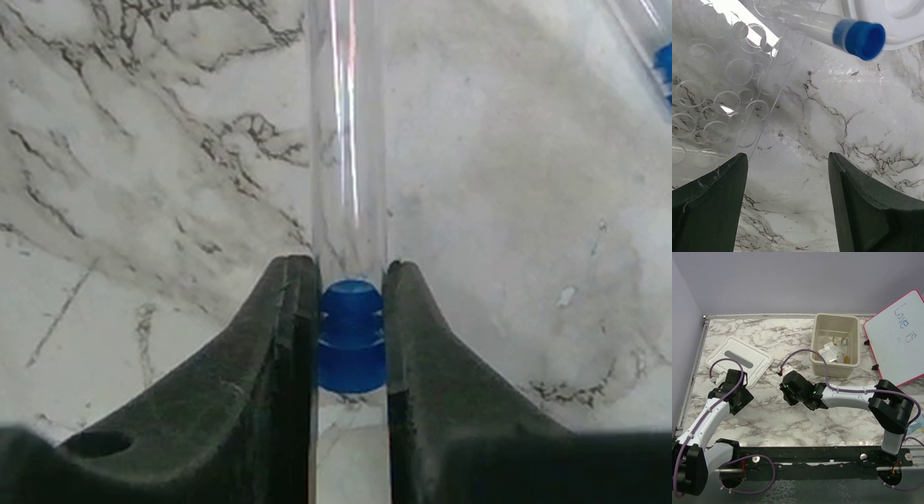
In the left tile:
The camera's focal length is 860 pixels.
How much distance separates the camera from the surface at (599, 181)? Measure in metres.
approx. 0.180m
How much distance separates the camera from the surface at (574, 89)? Measure in metres.
approx. 0.178m
How much distance separates the camera from the surface at (348, 220)? Measure in metres.
approx. 0.191m
How much distance separates the camera from the surface at (131, 378)? Measure in metres.
approx. 0.206m
How much distance separates the camera from the surface at (305, 274)? Measure in metres.
approx. 0.137m
